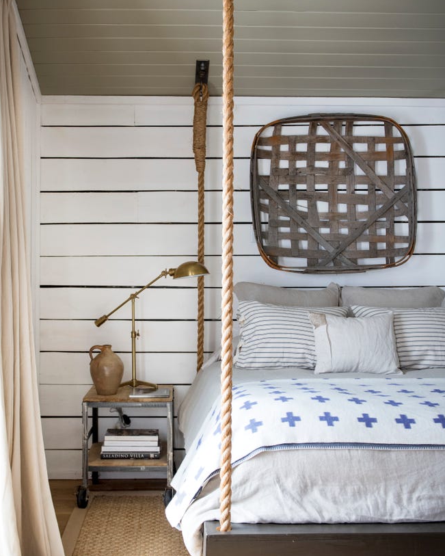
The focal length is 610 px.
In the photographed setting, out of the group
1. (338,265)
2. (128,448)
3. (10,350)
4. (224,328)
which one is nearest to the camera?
(224,328)

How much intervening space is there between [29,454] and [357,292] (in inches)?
76.9

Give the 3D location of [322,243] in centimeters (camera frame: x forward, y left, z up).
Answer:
(348, -56, 19)

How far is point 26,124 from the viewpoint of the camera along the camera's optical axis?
3.16 metres

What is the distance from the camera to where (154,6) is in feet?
9.68

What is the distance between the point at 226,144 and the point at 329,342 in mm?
1406

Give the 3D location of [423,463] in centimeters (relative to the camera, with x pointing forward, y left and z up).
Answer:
(175, -57, -53)

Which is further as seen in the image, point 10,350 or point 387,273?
point 387,273

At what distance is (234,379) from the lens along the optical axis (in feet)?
8.63

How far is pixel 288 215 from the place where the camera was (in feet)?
11.5

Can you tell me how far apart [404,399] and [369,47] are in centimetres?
205

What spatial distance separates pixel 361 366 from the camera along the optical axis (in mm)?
2783

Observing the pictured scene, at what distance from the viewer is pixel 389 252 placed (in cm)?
353

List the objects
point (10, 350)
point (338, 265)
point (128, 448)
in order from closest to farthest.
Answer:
point (10, 350), point (128, 448), point (338, 265)

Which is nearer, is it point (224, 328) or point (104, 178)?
point (224, 328)

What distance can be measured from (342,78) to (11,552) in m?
2.87

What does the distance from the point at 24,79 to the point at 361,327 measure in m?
2.12

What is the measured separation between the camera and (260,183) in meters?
3.49

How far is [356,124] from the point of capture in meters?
3.57

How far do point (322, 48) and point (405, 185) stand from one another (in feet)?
2.94

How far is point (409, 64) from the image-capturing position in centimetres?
340

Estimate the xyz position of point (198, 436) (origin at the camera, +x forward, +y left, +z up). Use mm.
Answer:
(2242, 89, -588)
